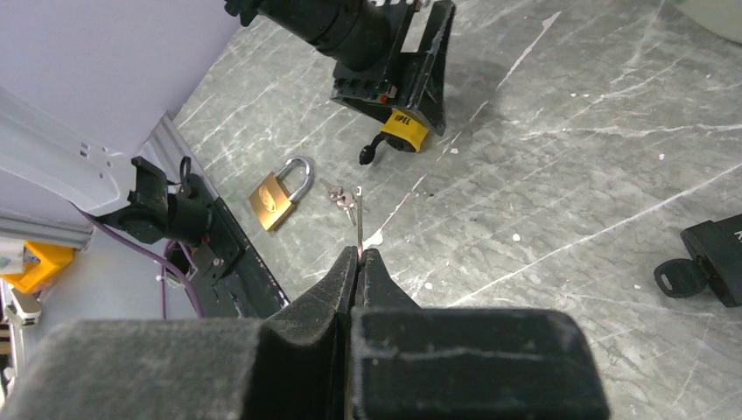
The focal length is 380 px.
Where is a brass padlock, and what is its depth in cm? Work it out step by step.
Position in the image: (271, 201)
Endpoints: (258, 218), (308, 159)
Span in the image = sqrt((308 - 258)^2 + (218 - 159)^2) = 77 px
Real span ≈ 10.2 cm
Distance from the camera = focal length * real span / span in the image = 380 * 10.2 / 77 = 50.3 cm
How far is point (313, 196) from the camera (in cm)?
48.2
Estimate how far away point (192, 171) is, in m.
0.629
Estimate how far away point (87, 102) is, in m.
0.635
